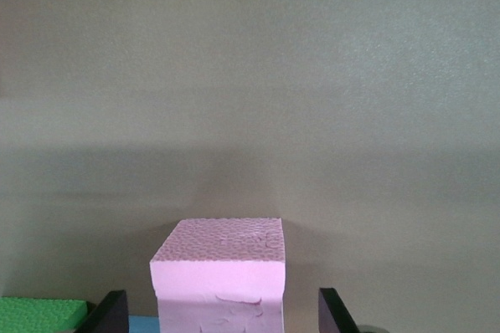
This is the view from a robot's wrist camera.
Would moving the pale pink block located at (222, 302) leftward in the camera view bring it horizontally closer to the green block located at (25, 322)?
yes

From the camera's angle, does the pale pink block located at (222, 302) head right if it's pushed away from the green block located at (25, 322)?
yes

